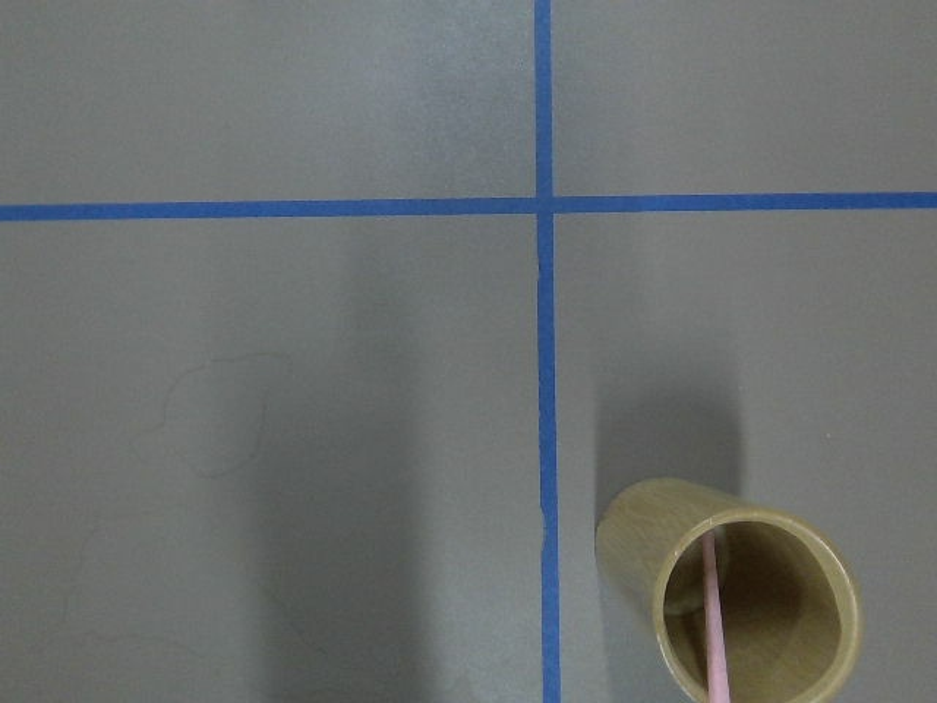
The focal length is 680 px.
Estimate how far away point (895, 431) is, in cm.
39.2
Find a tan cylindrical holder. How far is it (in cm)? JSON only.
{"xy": [792, 615], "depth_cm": 30.4}
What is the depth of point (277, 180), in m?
0.416
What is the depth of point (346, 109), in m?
0.419
